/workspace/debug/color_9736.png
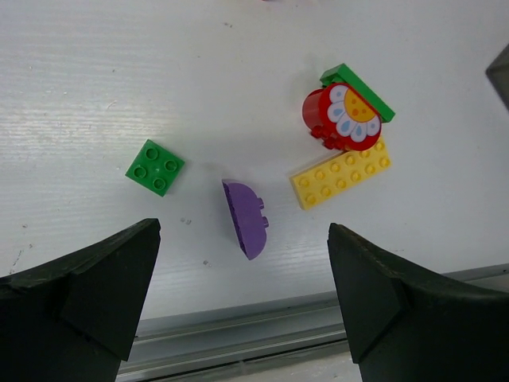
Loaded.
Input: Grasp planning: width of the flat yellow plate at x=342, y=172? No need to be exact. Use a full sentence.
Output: A gripper closing on the flat yellow plate at x=342, y=172 needs an opening of about 0.03 m.
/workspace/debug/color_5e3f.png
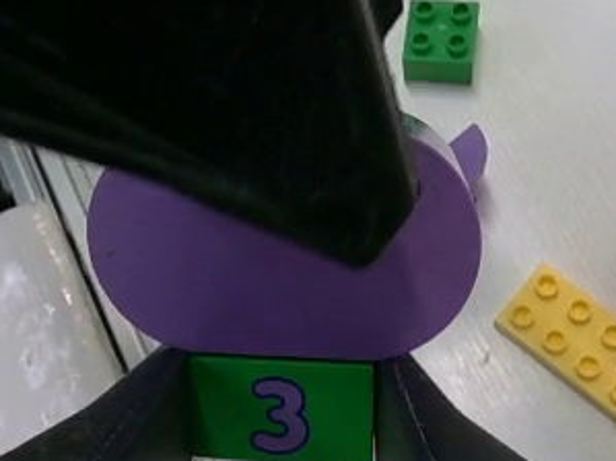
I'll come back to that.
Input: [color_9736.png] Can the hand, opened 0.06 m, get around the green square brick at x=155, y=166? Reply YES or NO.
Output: YES.
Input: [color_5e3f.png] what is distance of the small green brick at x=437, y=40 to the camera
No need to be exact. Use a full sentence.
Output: The estimated depth of the small green brick at x=437, y=40 from the camera is 0.36 m.
